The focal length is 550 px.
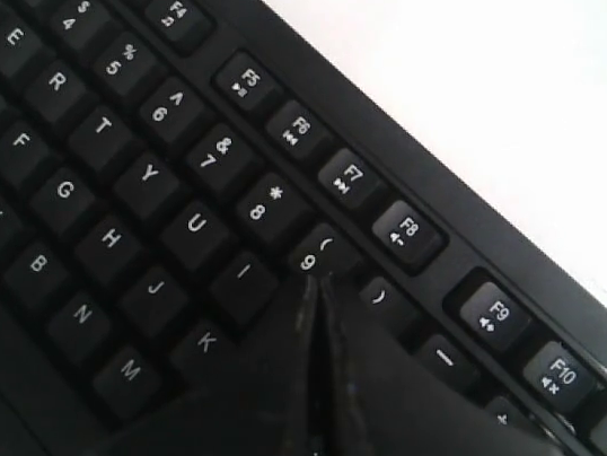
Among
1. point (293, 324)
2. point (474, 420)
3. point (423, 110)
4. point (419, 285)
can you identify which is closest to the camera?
point (474, 420)

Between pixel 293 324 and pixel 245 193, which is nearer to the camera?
pixel 293 324

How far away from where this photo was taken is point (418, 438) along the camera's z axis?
2.31 inches

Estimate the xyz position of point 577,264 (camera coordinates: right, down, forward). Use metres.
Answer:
(0.078, 0.010, 0.160)

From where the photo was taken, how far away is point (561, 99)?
0.551 feet

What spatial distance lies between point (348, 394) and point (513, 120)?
0.411 ft

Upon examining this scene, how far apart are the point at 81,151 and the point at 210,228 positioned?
0.138 feet

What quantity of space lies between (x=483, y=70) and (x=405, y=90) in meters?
0.025

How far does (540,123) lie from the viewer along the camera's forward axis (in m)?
0.168

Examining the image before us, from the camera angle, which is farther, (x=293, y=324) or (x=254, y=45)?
(x=254, y=45)

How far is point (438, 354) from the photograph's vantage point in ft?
0.455

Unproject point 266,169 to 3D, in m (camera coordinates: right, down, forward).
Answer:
(-0.010, -0.015, 0.145)

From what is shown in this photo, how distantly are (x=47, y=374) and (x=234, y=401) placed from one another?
0.102 meters

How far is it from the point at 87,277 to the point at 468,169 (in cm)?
11.2

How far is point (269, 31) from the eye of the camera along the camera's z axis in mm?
149

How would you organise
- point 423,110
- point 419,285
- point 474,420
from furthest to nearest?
point 423,110 > point 419,285 > point 474,420

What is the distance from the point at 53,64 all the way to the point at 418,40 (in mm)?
108

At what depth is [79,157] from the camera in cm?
15.2

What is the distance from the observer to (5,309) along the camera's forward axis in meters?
0.153

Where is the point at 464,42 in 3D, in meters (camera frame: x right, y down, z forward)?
(0.051, -0.058, 0.172)

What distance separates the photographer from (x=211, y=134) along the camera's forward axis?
0.482ft

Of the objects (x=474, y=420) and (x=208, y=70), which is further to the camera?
(x=208, y=70)

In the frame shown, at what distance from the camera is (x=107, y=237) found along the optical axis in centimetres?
15.0
